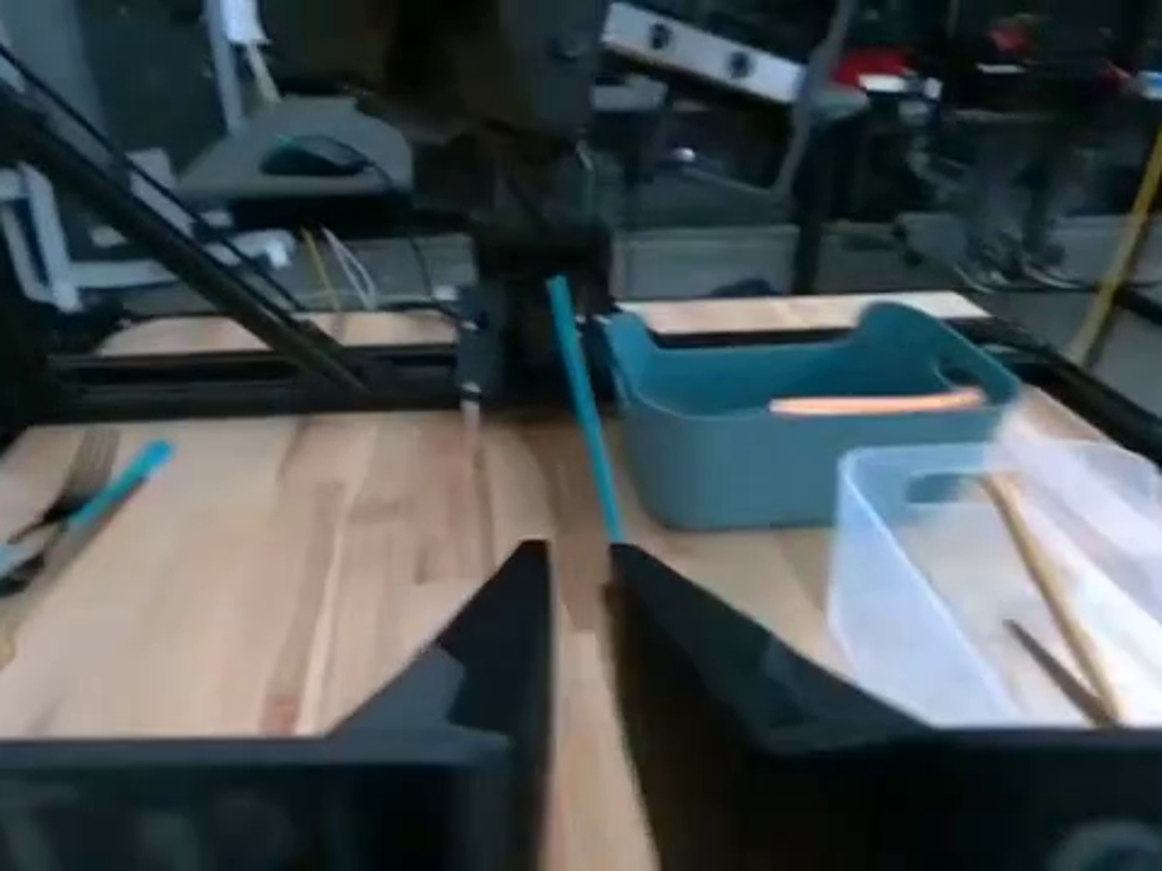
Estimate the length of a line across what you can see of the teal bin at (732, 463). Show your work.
Physical size ≈ 19.3 cm
Edge pixels: (622, 424), (1006, 407)
Apparent size = √((1006 − 622)² + (424 − 407)²) = 384 px
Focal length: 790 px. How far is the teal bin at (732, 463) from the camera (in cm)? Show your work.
Distance = focal length × physical size / apparent size = 790 × 19.3 / 384 = 39.7 cm
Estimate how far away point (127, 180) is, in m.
0.49
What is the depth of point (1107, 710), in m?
0.30
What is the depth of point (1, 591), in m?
0.39
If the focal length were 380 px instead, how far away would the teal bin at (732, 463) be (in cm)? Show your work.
Distance = focal length × physical size / apparent size = 380 × 19.3 / 384 = 19.1 cm
